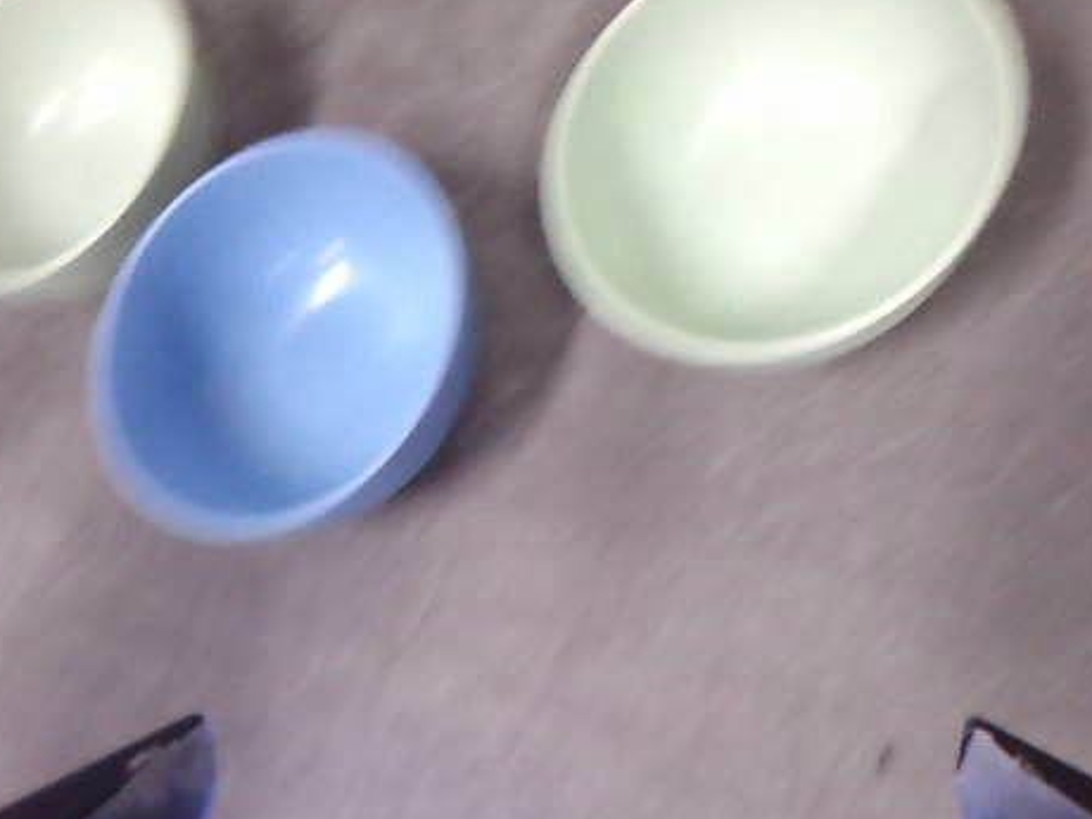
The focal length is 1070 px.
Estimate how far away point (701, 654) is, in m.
0.34
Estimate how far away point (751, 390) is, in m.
0.36
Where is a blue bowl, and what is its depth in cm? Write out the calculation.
Pixel: (278, 331)
Opposite edges: (91, 395), (467, 277)
Size in the image = √((467 - 91)² + (395 - 277)²) = 394 px
Actual size ≈ 14.0 cm
Distance from the camera = focal length · actual size / size in the image = 1070 · 14.0 / 394 = 38.0 cm
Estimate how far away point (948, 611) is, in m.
0.32
